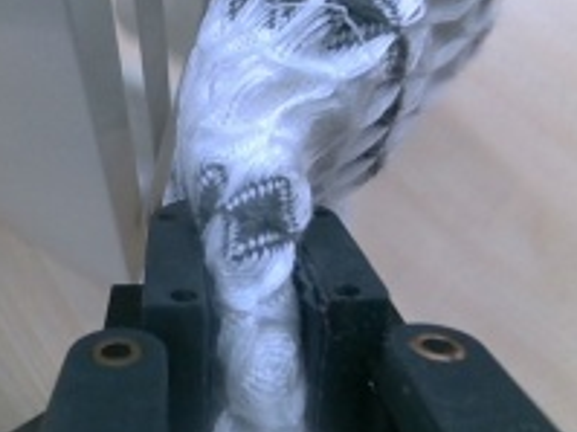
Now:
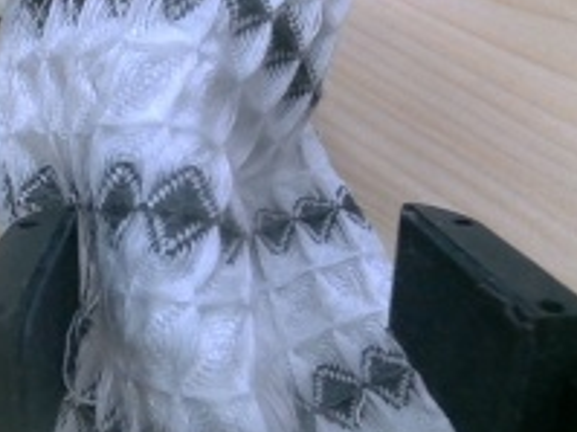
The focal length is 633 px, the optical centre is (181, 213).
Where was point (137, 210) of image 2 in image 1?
moved
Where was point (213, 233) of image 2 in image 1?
moved
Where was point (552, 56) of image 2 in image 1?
out of view
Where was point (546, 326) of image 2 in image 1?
on the gripper
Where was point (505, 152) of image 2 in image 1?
out of view
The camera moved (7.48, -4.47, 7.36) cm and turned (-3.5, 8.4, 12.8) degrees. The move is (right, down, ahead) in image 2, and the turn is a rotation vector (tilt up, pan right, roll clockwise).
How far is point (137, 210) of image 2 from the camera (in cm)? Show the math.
In image 1: it moved, so can't triangulate
Depth by eye ≈ 7.8 cm
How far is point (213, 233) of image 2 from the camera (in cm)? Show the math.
In image 1: it moved, so can't triangulate
Depth by eye ≈ 7.9 cm
